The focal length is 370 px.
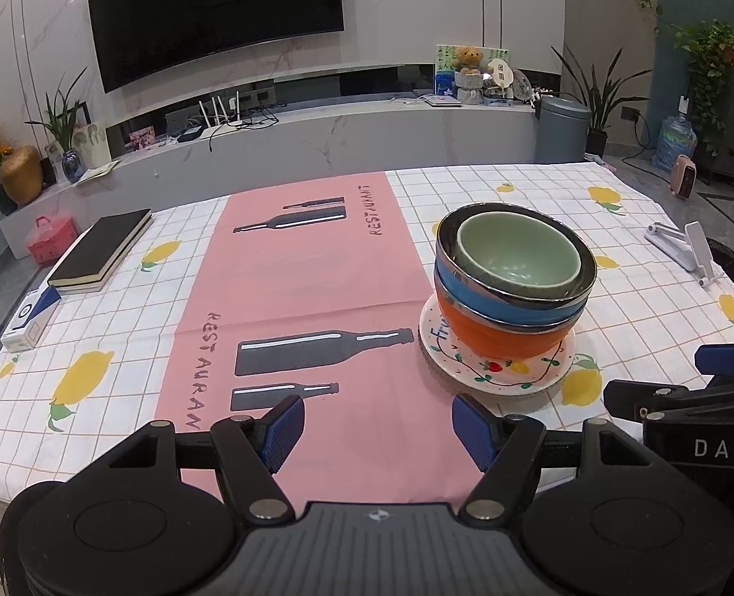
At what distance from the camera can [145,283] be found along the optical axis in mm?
466

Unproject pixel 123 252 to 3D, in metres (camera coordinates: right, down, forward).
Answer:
(-0.414, -0.083, 0.529)

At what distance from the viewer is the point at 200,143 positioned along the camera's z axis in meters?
1.44

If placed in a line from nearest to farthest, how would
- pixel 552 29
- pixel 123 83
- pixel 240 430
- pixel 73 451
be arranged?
1. pixel 240 430
2. pixel 73 451
3. pixel 123 83
4. pixel 552 29

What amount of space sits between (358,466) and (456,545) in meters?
0.23

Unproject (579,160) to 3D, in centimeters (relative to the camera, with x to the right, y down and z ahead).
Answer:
(99.7, -66.2, 145.1)

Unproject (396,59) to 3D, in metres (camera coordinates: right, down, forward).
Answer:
(0.134, -1.166, 1.530)

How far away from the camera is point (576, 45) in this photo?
1436mm

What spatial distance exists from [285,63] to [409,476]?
181.3cm

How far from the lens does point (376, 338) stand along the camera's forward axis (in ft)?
1.18

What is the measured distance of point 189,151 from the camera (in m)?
1.46

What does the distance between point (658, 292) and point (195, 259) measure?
646mm

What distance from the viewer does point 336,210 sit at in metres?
0.56

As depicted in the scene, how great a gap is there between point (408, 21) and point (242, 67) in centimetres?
81.9

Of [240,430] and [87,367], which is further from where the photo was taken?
[87,367]

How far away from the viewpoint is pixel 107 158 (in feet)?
5.01

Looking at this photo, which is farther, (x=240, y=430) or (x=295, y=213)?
(x=295, y=213)

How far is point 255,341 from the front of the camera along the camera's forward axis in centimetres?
36.8

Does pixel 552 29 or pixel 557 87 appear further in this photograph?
pixel 557 87

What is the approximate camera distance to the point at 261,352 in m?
0.35

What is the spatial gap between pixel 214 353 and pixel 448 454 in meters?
0.25

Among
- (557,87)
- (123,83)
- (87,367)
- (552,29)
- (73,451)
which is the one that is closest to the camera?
(73,451)

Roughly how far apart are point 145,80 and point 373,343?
1912mm
